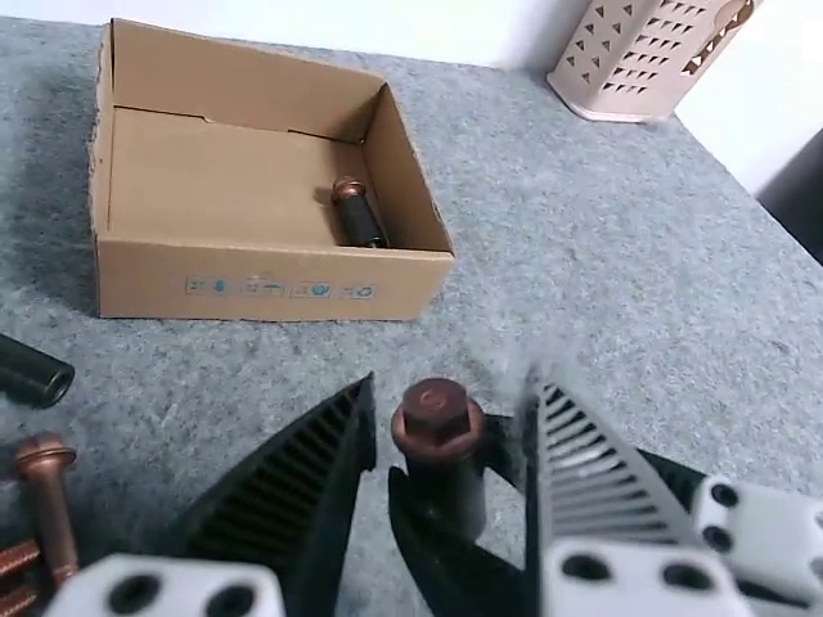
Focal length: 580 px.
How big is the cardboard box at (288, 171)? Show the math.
True size ~ 16.3 cm
Opposite edges: (90, 167), (422, 174)
Size in the image = sqrt((422 - 90)**2 + (174 - 167)**2) = 332 px
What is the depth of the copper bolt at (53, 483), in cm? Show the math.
True size ~ 4.5 cm
Opposite edges: (38, 434), (78, 564)
Size in the image = sqrt((78 - 38)**2 + (564 - 434)**2) = 136 px
Distance from the camera = focal length * true size / size in the image = 580 * 4.5 / 136 = 19.2 cm
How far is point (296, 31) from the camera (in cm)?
43.2
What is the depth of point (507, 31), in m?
0.522
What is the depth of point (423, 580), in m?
0.120
